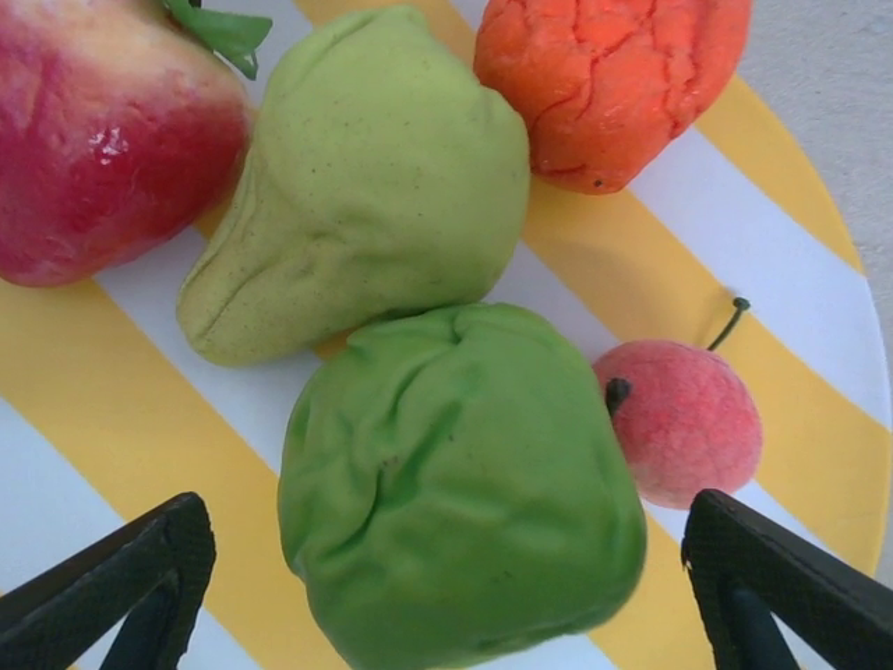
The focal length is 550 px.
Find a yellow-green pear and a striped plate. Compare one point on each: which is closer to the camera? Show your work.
Yellow-green pear: at (363, 182), depth ≈ 9.3 cm
Striped plate: at (782, 265), depth ≈ 15.7 cm
Depths: 9.3 < 15.7
Closer to the camera: yellow-green pear
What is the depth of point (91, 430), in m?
0.138
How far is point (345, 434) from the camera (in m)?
0.096
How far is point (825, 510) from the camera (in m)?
0.150
